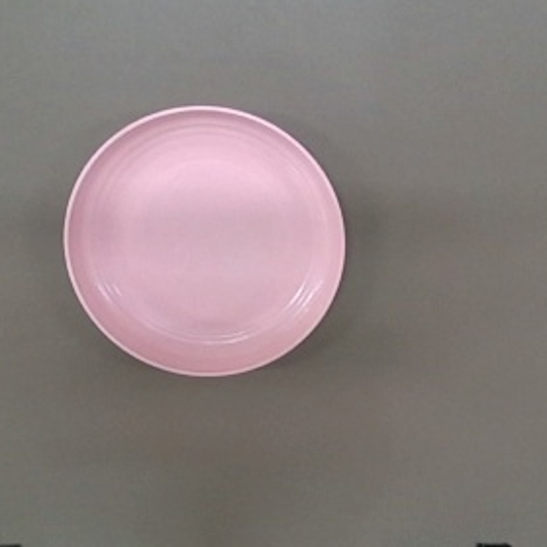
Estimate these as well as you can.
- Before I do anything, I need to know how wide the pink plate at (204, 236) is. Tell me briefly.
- Looks like 0.198 meters.
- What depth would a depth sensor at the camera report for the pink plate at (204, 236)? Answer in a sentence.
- That's 0.563 meters.
